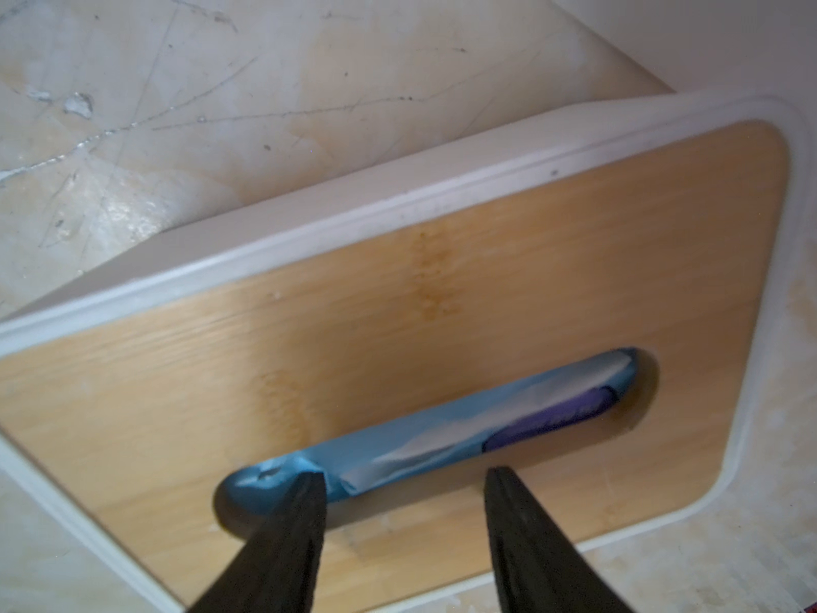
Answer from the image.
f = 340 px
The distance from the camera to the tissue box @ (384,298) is 7.0 centimetres.
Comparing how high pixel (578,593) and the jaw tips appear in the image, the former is lower.
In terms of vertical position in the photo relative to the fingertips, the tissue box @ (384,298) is further up.
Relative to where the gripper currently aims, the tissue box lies 0.4 centimetres left and 5.7 centimetres up.
